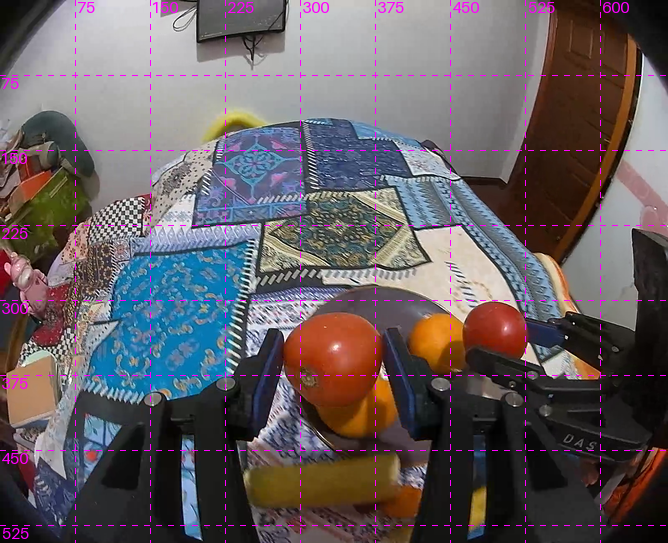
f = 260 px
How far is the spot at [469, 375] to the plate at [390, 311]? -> Around 0.114 metres.
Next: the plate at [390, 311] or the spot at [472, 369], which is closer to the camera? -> The spot at [472, 369].
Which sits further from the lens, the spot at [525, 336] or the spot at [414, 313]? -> The spot at [414, 313].
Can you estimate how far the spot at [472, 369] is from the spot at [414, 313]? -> Around 0.141 metres.
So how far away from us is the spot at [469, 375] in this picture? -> Around 0.223 metres.
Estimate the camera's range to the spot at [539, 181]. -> Around 1.443 metres.
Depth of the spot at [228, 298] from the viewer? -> Around 0.287 metres.
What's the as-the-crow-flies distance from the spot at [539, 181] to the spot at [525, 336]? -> Around 2.096 metres.
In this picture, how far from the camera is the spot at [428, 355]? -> Around 0.211 metres.
